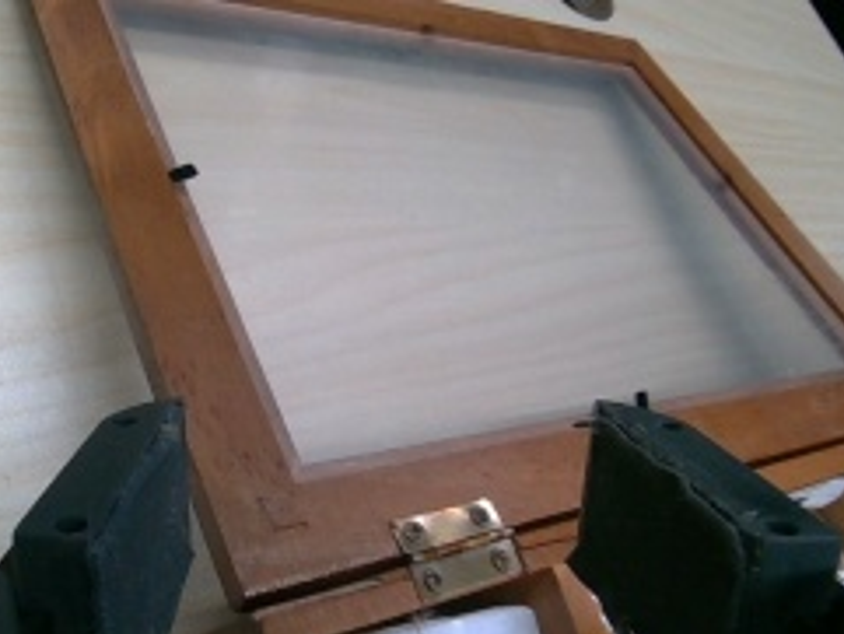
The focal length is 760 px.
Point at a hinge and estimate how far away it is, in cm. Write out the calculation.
Pixel: (457, 541)
Edge pixels: (444, 508), (471, 587)
Apparent span = √((471 - 444)² + (587 - 508)²) = 83 px
Actual span ≈ 1.6 cm
Depth = focal length · actual span / apparent span = 760 · 1.6 / 83 = 14.7 cm
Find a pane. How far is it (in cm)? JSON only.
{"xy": [499, 260], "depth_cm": 25.6}
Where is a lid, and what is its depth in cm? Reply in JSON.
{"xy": [453, 236], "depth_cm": 25.0}
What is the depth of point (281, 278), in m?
0.212
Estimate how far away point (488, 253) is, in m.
0.255
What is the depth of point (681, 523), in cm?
7.8
